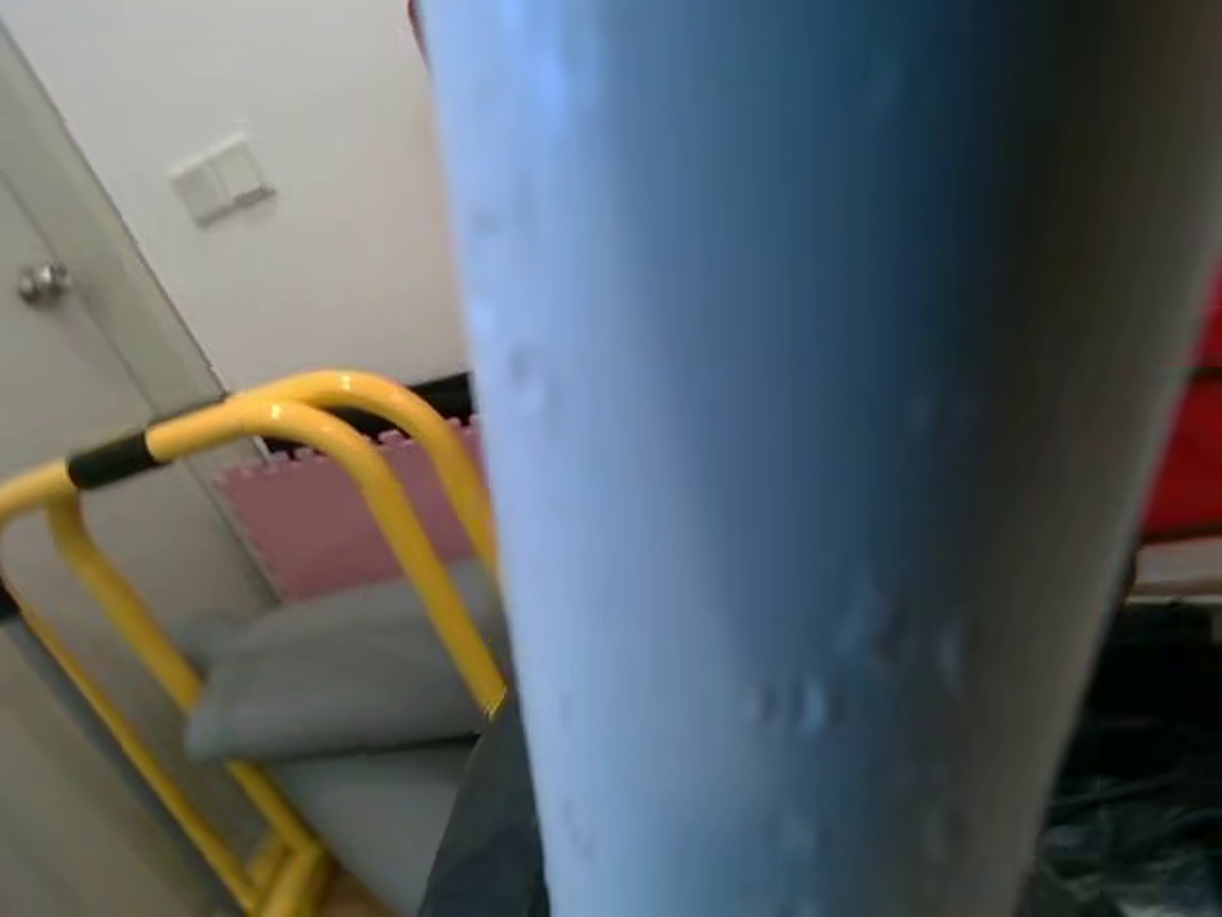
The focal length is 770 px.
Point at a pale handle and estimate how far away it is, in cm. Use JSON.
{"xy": [802, 476], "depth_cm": 5.9}
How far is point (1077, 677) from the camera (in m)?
0.080
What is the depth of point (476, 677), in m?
0.810
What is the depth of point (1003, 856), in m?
0.079
